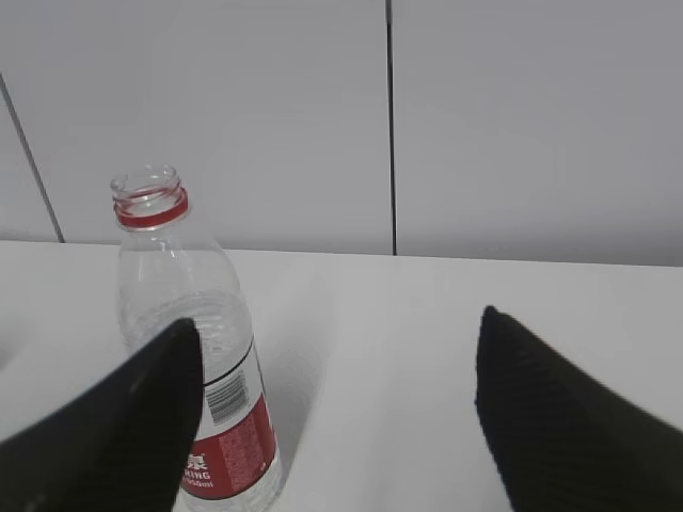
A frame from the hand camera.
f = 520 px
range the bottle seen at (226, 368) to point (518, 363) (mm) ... 194
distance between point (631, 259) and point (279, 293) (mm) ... 366
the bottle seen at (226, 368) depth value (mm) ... 265
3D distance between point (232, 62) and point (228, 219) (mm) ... 179
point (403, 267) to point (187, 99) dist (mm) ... 280
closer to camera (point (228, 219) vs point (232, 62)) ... point (232, 62)
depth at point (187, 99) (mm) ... 533
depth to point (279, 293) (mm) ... 526
